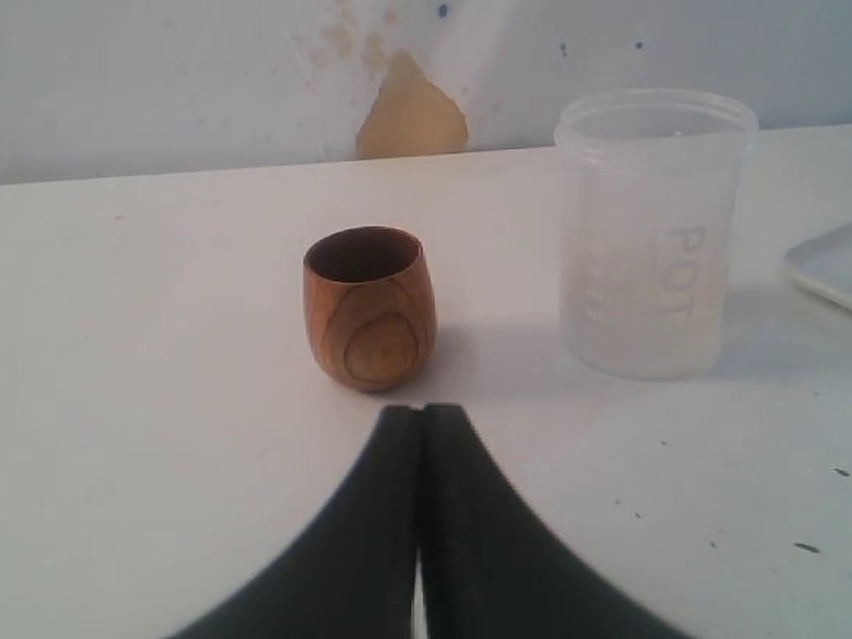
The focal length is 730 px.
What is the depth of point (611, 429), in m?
0.37
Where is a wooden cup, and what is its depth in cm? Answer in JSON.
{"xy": [369, 306], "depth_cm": 37.2}
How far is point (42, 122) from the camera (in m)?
0.71
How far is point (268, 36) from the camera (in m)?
0.68
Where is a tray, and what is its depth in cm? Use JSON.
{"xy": [843, 266], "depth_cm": 47.3}
